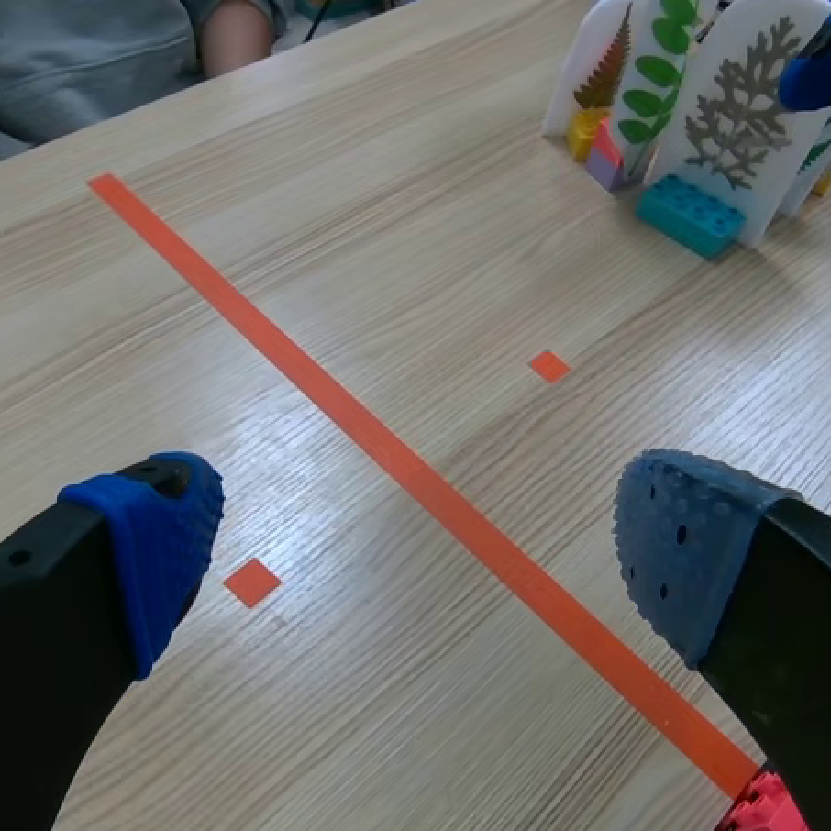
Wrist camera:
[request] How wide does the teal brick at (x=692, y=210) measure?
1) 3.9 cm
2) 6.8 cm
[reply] 1
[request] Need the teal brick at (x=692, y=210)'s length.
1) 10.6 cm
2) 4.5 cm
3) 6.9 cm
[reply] 3
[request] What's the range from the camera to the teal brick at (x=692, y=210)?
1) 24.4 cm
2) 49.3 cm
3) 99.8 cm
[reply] 2
